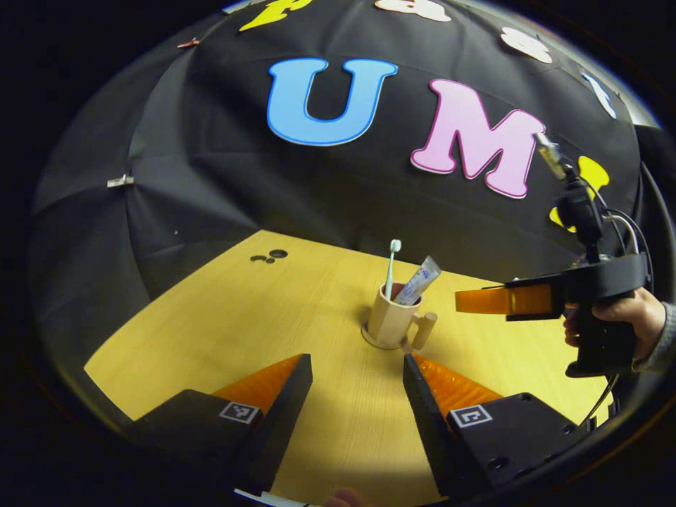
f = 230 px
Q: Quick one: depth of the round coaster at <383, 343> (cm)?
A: 36.6
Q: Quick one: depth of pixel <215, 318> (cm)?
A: 36.6
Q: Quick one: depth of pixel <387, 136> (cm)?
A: 47.1
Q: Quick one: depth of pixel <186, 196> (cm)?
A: 58.7
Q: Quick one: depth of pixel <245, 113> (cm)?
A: 47.9
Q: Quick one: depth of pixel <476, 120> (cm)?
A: 38.2
